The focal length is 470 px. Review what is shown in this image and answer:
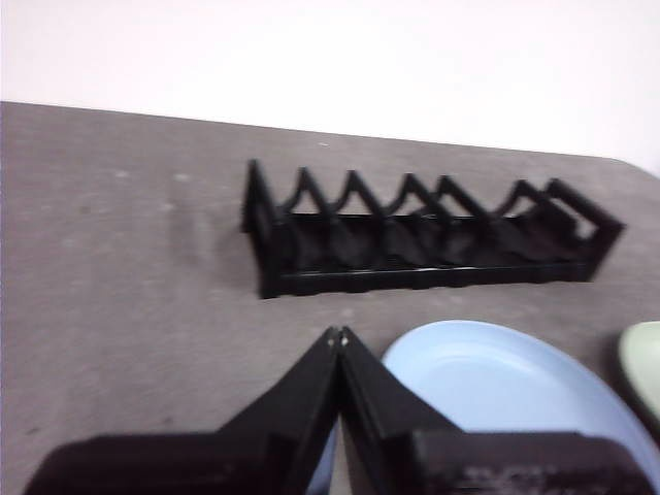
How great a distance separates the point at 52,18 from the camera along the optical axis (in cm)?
58.6

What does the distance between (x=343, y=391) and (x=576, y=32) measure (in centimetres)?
94.7

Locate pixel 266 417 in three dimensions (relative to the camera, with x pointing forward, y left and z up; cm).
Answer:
(8.3, 1.3, -3.0)

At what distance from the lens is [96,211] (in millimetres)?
459

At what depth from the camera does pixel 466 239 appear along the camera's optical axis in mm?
541

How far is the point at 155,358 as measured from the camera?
329 millimetres

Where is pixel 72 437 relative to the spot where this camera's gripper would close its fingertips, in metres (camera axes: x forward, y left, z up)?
(0.138, 0.153, -0.082)

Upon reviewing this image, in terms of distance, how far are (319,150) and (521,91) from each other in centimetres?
42.9

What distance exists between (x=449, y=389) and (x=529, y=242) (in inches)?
10.38

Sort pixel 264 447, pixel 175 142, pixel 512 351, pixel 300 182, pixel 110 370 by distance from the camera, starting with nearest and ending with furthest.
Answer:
pixel 264 447 < pixel 110 370 < pixel 512 351 < pixel 300 182 < pixel 175 142

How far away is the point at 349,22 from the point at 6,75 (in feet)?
1.55

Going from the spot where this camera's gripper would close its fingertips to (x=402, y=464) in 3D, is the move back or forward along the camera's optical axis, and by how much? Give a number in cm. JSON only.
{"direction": "back", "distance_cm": 7.3}

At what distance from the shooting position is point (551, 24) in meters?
0.82

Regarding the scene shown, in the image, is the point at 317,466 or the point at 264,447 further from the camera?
the point at 317,466

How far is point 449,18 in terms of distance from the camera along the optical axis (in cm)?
75.7

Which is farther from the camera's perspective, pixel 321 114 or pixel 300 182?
pixel 321 114

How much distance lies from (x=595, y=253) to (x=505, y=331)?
0.702ft

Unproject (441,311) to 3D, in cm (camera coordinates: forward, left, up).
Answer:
(44.7, -9.9, -6.1)

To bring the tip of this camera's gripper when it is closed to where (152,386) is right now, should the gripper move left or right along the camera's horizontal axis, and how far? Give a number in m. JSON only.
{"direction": "left", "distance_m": 0.122}

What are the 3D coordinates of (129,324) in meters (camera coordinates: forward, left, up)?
(0.349, 0.155, -0.057)

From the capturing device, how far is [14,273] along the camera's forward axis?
365 millimetres

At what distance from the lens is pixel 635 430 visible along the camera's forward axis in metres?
0.34

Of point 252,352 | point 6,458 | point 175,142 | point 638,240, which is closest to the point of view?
point 6,458

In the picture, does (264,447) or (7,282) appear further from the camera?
(7,282)

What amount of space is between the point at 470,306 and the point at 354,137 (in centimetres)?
43.3

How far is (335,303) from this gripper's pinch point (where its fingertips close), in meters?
0.29

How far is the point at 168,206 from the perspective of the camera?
0.49 metres
